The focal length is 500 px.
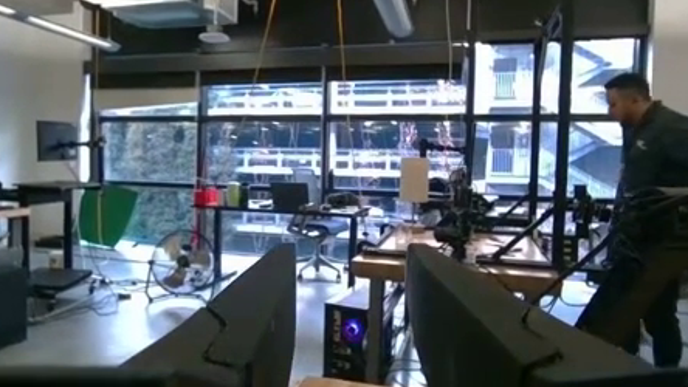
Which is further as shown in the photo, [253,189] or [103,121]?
[103,121]

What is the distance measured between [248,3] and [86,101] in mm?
1949

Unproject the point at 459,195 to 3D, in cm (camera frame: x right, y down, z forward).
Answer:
(51.9, 0.9, 232.8)

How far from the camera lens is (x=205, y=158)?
4742mm

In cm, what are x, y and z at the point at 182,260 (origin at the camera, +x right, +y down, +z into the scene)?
(-137.5, 57.0, 417.5)

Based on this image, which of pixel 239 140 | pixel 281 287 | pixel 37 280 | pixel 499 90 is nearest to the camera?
pixel 281 287

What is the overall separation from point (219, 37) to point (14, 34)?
1.809 metres

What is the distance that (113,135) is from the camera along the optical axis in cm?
491.6

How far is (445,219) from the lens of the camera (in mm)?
2198

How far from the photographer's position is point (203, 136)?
187.52 inches

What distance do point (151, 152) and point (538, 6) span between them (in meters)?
3.747

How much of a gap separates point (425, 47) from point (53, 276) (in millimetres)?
3580

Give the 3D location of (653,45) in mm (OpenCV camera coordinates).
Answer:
(2257, -1087, 3787)

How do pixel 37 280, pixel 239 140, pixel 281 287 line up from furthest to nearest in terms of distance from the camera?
pixel 239 140, pixel 37 280, pixel 281 287

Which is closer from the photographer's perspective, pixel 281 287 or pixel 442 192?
pixel 281 287

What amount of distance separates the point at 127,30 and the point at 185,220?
2.122 meters

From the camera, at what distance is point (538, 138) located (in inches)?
131.92

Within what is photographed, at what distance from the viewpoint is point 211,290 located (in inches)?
163.04

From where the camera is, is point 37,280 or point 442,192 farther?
point 37,280

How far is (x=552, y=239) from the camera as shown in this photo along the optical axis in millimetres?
1945

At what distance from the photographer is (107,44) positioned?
189.99 inches

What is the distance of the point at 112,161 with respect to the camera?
16.026ft

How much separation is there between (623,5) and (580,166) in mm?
1300
